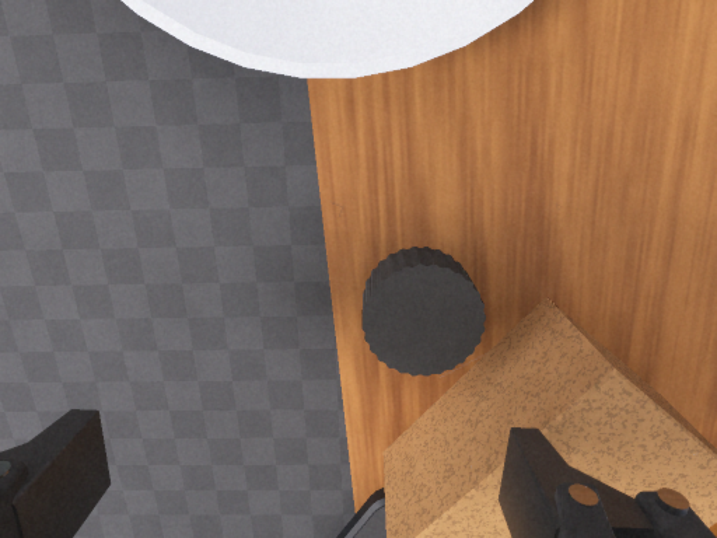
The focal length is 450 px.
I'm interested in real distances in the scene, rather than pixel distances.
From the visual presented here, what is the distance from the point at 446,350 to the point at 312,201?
0.197ft

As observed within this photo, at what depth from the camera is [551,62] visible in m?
0.123

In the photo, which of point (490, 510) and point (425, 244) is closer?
point (490, 510)

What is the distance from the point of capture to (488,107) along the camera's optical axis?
0.128 metres

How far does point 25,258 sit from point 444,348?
0.137m

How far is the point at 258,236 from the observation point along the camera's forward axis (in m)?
0.142

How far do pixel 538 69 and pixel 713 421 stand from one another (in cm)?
13.7

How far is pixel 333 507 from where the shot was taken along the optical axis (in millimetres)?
178

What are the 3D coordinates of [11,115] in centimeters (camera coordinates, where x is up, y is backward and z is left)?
(4.5, -13.2, 10.1)

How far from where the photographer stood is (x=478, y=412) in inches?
5.33

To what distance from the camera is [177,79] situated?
0.420ft

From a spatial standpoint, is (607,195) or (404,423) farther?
(404,423)

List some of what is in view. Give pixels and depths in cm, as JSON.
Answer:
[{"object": "cap", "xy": [422, 311], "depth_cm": 12.9}, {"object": "box", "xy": [556, 399], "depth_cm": 11.3}]

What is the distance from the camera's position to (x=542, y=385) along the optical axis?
0.394 feet

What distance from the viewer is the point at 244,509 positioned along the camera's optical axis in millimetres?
179

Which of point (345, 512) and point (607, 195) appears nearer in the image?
point (607, 195)

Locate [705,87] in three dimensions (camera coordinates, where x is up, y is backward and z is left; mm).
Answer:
(50, -125, -95)

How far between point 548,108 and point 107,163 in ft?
0.426
